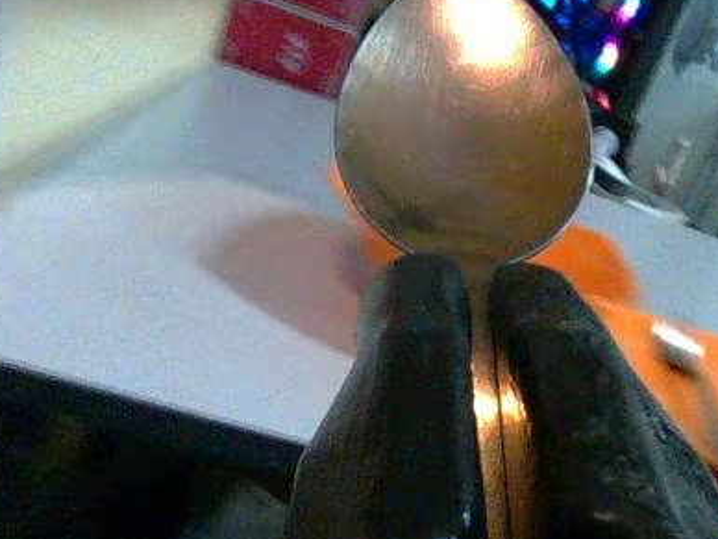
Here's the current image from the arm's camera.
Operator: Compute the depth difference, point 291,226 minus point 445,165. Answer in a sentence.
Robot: Point 291,226 sits deeper in the scene than point 445,165, by 338 mm.
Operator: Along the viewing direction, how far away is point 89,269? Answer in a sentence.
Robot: Point 89,269 is at a depth of 331 mm.
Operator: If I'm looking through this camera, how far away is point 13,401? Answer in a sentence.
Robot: Relative to the camera, point 13,401 sits at a depth of 269 mm.
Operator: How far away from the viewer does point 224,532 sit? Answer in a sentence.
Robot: From the lens, point 224,532 is about 911 mm away.
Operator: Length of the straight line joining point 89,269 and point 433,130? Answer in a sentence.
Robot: Measured in 3D, the distance from point 89,269 to point 433,130 is 246 mm.
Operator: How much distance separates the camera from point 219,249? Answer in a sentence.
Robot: The distance from the camera to point 219,249 is 394 mm.
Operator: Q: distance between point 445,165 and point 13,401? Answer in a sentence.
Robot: Taking depth into account, point 445,165 and point 13,401 are 209 mm apart.
